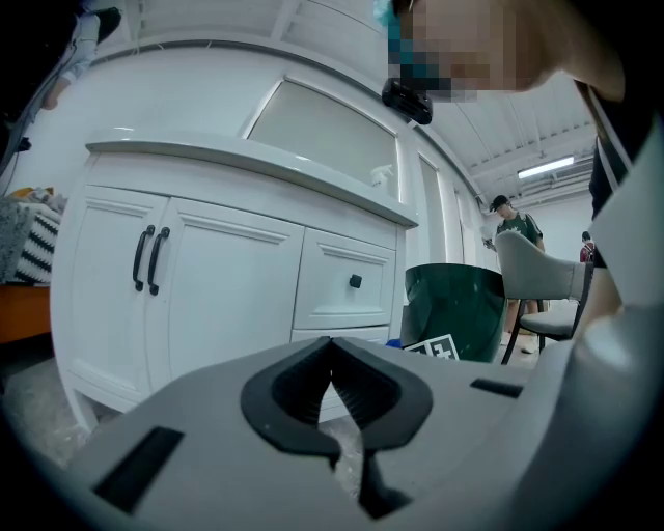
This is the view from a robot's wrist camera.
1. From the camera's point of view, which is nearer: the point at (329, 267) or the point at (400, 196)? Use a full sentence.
Comparing how far the point at (329, 267) and the point at (400, 196) are from the camera, the nearer is the point at (329, 267).
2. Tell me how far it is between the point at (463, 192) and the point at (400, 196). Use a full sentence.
Taking depth into account, the point at (463, 192) and the point at (400, 196) are 2.1 meters apart.
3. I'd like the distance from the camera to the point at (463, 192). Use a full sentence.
Along the camera's viewing axis, the point at (463, 192) is 2.4 meters out.
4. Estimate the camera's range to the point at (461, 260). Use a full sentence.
The camera sees the point at (461, 260) at a depth of 2.1 meters.
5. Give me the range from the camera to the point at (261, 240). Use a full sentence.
The camera sees the point at (261, 240) at a depth of 0.3 meters.
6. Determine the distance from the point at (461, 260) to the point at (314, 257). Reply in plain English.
Straight-line distance, the point at (461, 260) to the point at (314, 257): 2.8 meters.
